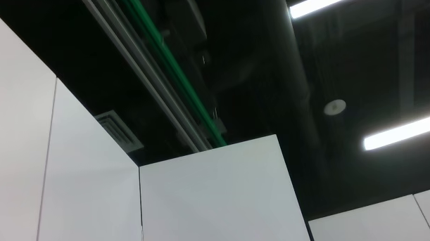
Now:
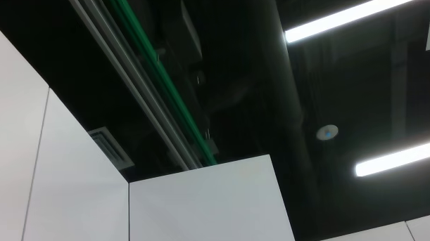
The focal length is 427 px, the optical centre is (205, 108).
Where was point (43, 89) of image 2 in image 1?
[50, 79]
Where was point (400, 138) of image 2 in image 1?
[408, 111]
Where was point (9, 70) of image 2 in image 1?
[16, 63]
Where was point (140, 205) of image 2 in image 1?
[151, 188]
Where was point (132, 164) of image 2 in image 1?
[142, 146]
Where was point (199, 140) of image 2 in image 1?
[207, 120]
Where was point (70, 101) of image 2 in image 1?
[77, 86]
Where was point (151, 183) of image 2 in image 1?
[161, 167]
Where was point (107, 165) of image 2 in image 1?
[117, 151]
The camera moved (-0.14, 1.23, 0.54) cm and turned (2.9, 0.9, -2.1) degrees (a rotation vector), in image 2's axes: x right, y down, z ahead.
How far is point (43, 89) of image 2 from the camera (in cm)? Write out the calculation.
Same point in image 1: (50, 79)
Lens distortion: small
With the camera's turn undone = (50, 79) rotated by (-2.9, -0.9, 2.1) degrees = (44, 95)
Shift in y = 95 - 89 = 6 px, too small to triangulate
Estimated depth ≈ 82.7 cm
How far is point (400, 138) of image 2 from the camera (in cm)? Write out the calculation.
Same point in image 1: (408, 111)
Lens distortion: small
With the camera's turn undone = (408, 111) rotated by (-2.9, -0.9, 2.1) degrees = (400, 140)
Shift in y = 140 - 138 = 2 px, too small to triangulate
Estimated depth ≈ 435.5 cm
